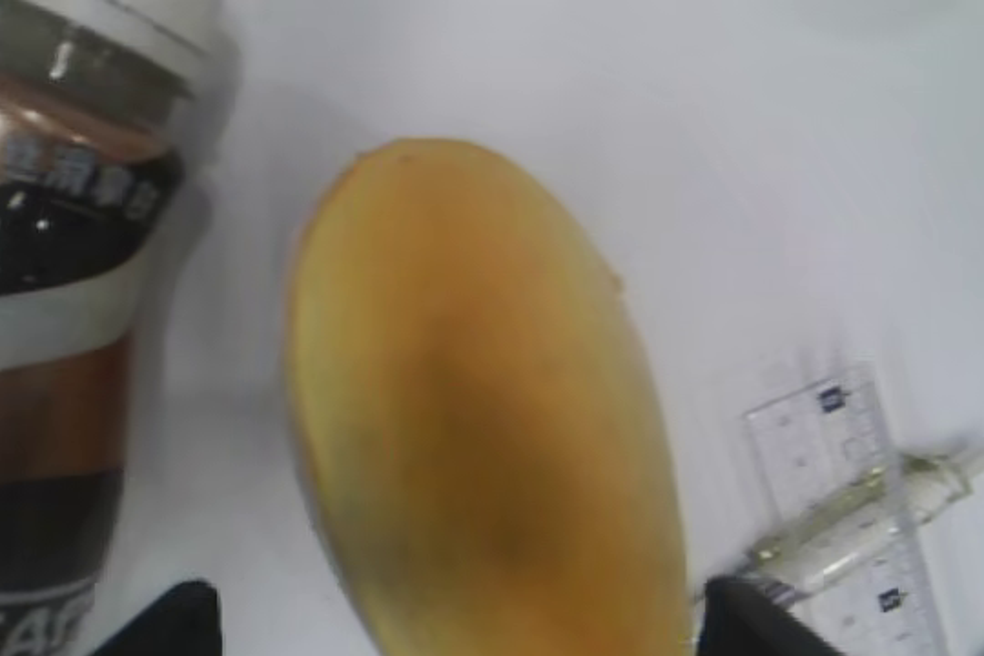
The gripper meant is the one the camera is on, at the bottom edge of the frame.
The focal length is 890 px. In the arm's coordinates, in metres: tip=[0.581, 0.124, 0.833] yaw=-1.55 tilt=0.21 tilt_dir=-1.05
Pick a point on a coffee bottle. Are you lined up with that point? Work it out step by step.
Coffee bottle: at (17, 348)
Where the gripper would land: (452, 616)
Error right in the picture ≈ -0.057 m
Error up in the picture ≈ 0.037 m
Picture right, in the arm's axes = (cos(yaw), sin(yaw)) = (cos(-1.55), sin(-1.55)) = (0.021, -1.000)
Picture up, in the arm's axes = (-sin(yaw), cos(yaw)) = (1.000, 0.021)
Move = error right · picture right + error up · picture up = -0.057 · (0.021, -1.000) + 0.037 · (1.000, 0.021) = (0.036, 0.058) m
New position = tip + move = (0.581, 0.124) + (0.036, 0.058) = (0.617, 0.182) m
Distance to move = √(0.036² + 0.058²) = 0.068 m
Lined up (within 0.02 m)? 0.068 ≥ 0.02, so no
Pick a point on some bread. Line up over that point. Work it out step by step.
Bread: at (481, 481)
Where the gripper would land: (452, 616)
Error right in the picture ≈ 0.004 m
Error up in the picture ≈ 0.021 m
Picture right, in the arm's axes = (cos(yaw), sin(yaw)) = (cos(-1.55), sin(-1.55)) = (0.021, -1.000)
Picture up, in the arm's axes = (-sin(yaw), cos(yaw)) = (1.000, 0.021)
Move = error right · picture right + error up · picture up = 0.004 · (0.021, -1.000) + 0.021 · (1.000, 0.021) = (0.021, -0.004) m
New position = tip + move = (0.581, 0.124) + (0.021, -0.004) = (0.602, 0.120) m
Distance to move = √(0.021² + (-0.004)²) = 0.021 m
Lined up already (within 0.02 m)? 0.021 ≥ 0.02, so no
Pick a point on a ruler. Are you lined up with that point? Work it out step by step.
Ruler: at (846, 529)
Where the gripper would land: (452, 616)
Error right in the picture ≈ 0.096 m
Error up in the picture ≈ -0.013 m (as if seen from straight overhead; perspective puts the point's pixel above the landing spot)
Picture right, in the arm's axes = (cos(yaw), sin(yaw)) = (cos(-1.55), sin(-1.55)) = (0.021, -1.000)
Picture up, in the arm's axes = (-sin(yaw), cos(yaw)) = (1.000, 0.021)
Move = error right · picture right + error up · picture up = 0.096 · (0.021, -1.000) + (-0.013) · (1.000, 0.021) = (-0.011, -0.096) m
New position = tip + move = (0.581, 0.124) + (-0.011, -0.096) = (0.570, 0.028) m
Distance to move = √((-0.011)² + (-0.096)²) = 0.097 m
Lined up (within 0.02 m)? 0.097 ≥ 0.02, so no
